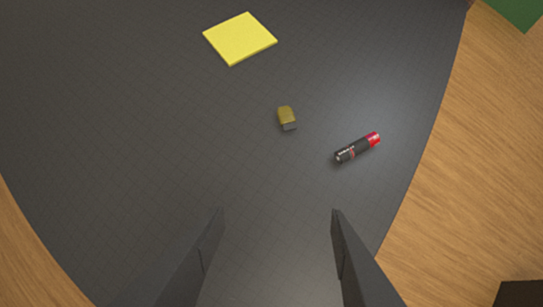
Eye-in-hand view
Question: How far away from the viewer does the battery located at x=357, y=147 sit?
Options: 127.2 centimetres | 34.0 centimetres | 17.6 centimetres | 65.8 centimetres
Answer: 34.0 centimetres

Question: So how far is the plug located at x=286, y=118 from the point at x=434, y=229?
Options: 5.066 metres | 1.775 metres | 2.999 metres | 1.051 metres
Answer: 1.051 metres

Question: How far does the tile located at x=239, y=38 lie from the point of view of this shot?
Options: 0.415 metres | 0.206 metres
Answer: 0.415 metres

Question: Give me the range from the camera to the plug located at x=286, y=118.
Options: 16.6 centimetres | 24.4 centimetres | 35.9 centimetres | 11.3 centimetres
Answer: 35.9 centimetres

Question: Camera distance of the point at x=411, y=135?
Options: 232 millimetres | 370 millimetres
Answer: 370 millimetres

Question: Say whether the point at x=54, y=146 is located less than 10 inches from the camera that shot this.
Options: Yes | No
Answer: No

